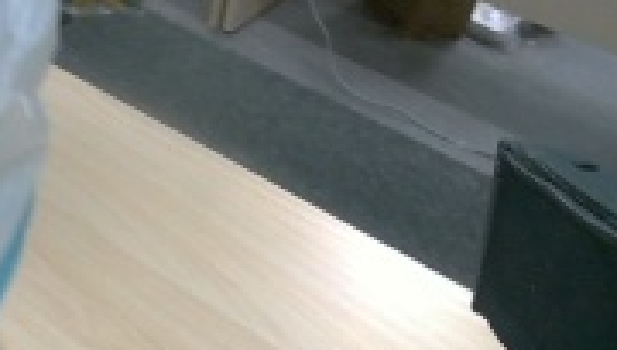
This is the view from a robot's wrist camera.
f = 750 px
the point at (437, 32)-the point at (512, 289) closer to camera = point at (512, 289)
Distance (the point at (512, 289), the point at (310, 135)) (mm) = 1512
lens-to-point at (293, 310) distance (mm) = 447
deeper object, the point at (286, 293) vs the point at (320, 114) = point at (320, 114)
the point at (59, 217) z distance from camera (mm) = 446
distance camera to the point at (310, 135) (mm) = 1608
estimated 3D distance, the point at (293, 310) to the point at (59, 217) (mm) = 151
